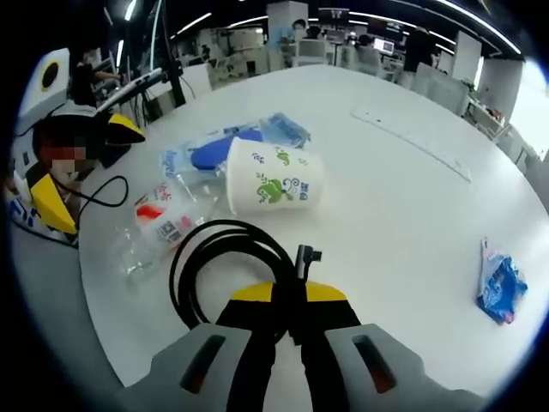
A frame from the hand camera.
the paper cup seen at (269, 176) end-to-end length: 80 millimetres
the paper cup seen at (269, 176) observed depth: 145 millimetres
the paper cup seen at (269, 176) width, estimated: 56 millimetres
